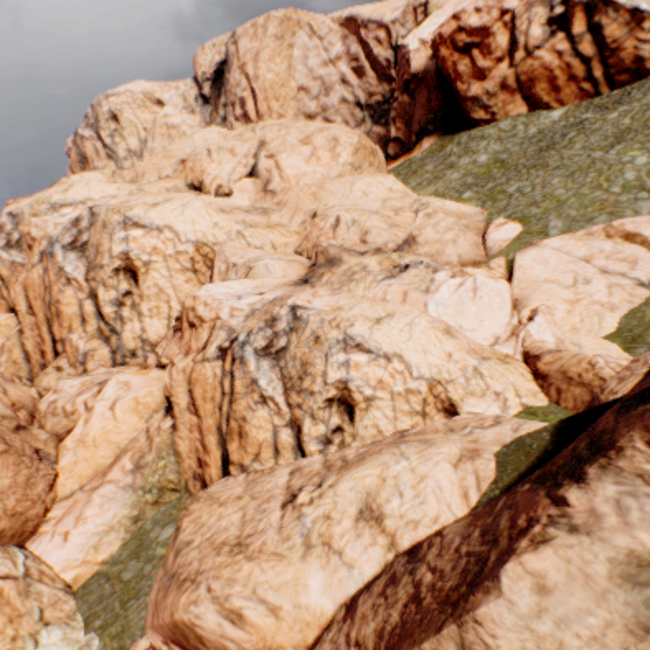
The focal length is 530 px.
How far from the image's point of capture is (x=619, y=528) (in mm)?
3124

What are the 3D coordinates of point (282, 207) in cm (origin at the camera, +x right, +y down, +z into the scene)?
(-402, -1133, 5112)

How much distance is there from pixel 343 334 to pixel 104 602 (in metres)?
15.2

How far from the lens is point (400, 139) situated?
223ft

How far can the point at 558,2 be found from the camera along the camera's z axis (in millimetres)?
47006

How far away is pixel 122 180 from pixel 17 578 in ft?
192

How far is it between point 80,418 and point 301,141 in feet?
121

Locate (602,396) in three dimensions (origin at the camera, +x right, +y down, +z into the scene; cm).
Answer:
(498, 129, 938)

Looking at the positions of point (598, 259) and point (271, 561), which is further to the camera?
point (598, 259)

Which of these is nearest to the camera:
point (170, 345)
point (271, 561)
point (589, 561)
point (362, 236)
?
point (589, 561)

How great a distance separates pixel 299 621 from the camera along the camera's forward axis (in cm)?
528

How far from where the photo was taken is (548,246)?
97.1 ft

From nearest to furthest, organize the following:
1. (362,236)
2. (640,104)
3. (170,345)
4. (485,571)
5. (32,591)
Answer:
(485,571), (32,591), (170,345), (362,236), (640,104)

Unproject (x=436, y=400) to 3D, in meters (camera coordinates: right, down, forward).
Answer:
(4.70, 3.17, 22.11)

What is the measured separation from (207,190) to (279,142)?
30.6 feet

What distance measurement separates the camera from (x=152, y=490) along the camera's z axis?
26.8 meters

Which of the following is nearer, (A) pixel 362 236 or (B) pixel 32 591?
(B) pixel 32 591

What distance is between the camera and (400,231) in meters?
36.6

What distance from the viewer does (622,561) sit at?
10.0ft

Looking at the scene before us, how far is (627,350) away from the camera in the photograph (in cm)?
2291

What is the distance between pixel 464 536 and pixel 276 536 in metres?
2.48

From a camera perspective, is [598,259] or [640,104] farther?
[640,104]

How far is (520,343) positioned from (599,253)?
7866mm
